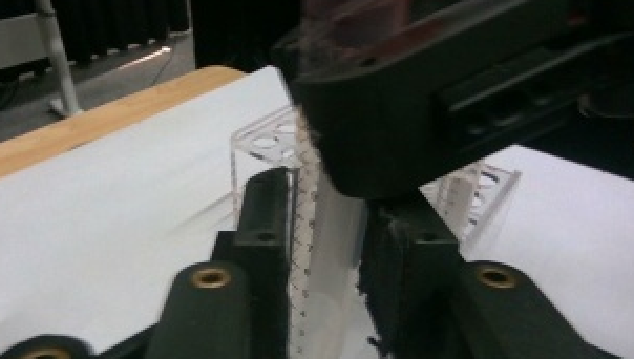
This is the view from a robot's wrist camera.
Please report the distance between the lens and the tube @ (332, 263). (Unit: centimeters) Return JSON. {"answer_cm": 9.0}
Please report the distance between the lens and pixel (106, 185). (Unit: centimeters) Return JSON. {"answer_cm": 35.0}
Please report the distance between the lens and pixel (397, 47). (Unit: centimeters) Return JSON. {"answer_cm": 7.1}
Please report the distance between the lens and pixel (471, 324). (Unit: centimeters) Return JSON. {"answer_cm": 6.6}
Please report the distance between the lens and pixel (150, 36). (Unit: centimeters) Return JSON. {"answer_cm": 235.8}
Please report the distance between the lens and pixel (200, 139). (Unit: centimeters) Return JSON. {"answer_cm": 41.9}
